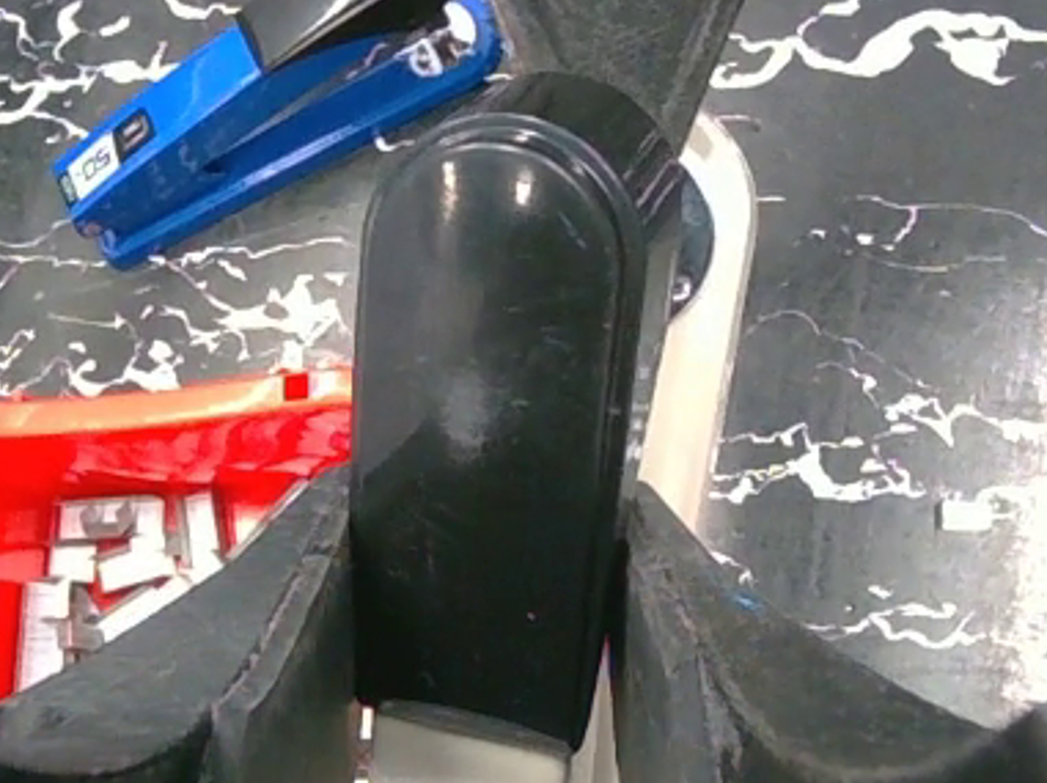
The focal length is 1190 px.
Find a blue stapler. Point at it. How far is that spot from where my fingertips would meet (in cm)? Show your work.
Where the fingertips would meet: at (486, 499), depth ≈ 14.9 cm
Blue stapler: at (361, 42), depth ≈ 36.0 cm
Ahead = object depth - fingertip depth = 36.0 - 14.9 = 21.1 cm
Right of the fingertips ≈ -4.1 cm
Down from the fingertips ≈ -11.3 cm
Straight-line distance = √(ahead² + right² + down²) = √(21.1² + (-4.1)² + (-11.3)²) = 24.3 cm
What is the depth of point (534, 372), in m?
0.11
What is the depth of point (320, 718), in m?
0.11
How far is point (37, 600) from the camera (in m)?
0.36
